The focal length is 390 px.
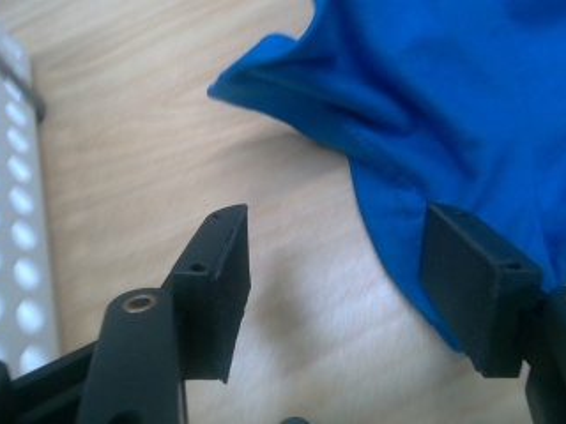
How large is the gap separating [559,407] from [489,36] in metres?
0.10

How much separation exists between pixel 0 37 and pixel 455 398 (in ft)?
0.70

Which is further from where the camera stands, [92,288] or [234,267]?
[92,288]

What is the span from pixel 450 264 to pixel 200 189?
8.8 centimetres

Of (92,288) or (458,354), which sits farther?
(92,288)

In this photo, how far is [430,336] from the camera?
102 mm

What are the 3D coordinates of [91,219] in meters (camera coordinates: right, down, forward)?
(-0.070, 0.003, 0.143)

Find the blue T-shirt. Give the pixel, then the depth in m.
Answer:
(494, 113), 0.099 m

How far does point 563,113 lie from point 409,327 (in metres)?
0.07

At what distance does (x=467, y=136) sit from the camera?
0.319ft

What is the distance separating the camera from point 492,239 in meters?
0.07

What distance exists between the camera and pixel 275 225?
126 mm

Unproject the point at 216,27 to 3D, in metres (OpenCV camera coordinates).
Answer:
(-0.029, -0.082, 0.171)

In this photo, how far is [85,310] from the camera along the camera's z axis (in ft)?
0.42

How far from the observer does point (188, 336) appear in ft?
0.23

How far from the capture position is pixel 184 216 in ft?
0.44

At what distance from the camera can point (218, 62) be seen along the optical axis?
0.16 meters

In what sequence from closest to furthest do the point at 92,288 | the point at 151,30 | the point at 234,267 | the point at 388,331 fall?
the point at 234,267
the point at 388,331
the point at 92,288
the point at 151,30
